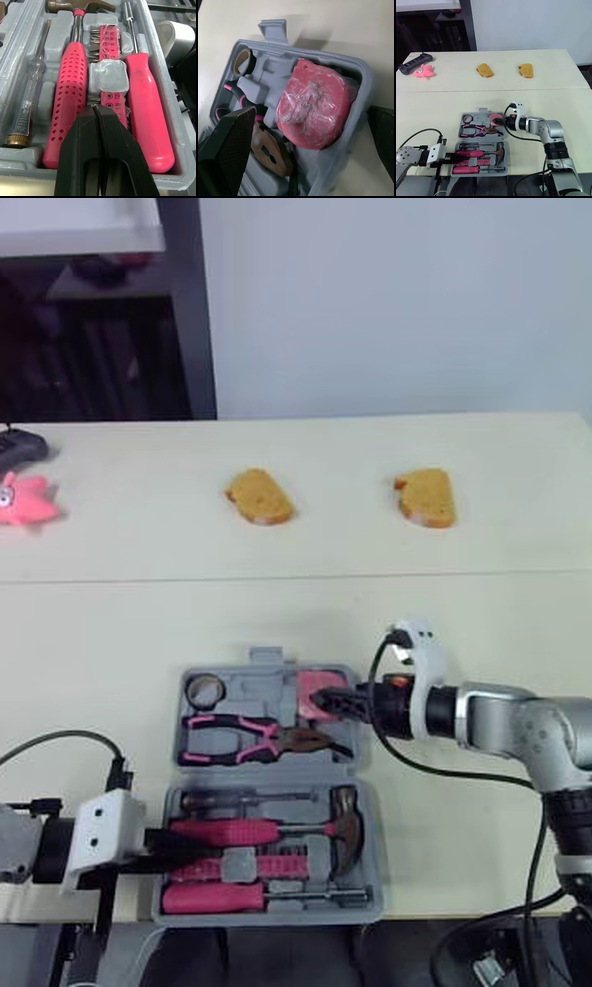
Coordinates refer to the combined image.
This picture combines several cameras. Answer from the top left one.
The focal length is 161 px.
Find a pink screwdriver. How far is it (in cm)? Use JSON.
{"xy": [146, 110], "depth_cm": 9.8}
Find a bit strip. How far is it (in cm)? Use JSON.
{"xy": [108, 45], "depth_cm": 13.3}
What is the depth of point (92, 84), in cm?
11.4
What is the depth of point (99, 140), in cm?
6.4
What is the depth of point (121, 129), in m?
0.068
